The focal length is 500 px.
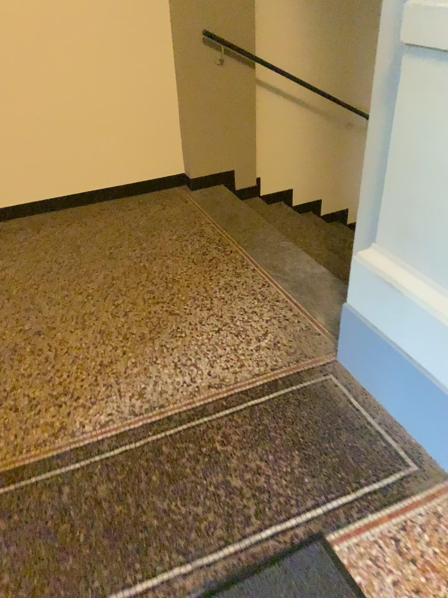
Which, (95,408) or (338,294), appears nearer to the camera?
(95,408)

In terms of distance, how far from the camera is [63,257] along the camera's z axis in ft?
9.65

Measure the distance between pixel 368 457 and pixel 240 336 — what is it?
2.60 ft

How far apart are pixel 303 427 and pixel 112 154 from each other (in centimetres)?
244

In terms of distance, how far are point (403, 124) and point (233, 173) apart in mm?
2388

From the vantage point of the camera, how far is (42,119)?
10.3ft

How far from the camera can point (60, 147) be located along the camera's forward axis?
10.7 ft

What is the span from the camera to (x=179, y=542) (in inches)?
56.9

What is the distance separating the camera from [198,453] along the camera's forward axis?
1.71 metres

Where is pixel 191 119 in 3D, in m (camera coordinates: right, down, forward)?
(-0.22, -1.19, 3.41)

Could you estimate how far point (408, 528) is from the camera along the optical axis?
56.8 inches

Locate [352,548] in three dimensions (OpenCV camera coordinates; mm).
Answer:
(365, 722, 1396)

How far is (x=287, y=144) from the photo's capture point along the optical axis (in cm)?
397

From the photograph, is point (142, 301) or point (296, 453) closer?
point (296, 453)

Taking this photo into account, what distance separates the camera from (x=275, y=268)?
2.69 metres

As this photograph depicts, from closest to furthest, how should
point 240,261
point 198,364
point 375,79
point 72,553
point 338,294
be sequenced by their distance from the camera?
point 72,553, point 375,79, point 198,364, point 338,294, point 240,261

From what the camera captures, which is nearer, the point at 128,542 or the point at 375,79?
the point at 128,542

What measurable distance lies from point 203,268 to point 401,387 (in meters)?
1.36

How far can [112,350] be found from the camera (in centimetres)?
219

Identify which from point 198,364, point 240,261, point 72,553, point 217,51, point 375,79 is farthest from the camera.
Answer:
point 217,51

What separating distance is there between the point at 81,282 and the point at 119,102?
1337 millimetres

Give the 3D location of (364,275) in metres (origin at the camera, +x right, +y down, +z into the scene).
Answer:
(0.50, -0.06, 1.74)

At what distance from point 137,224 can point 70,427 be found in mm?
1694
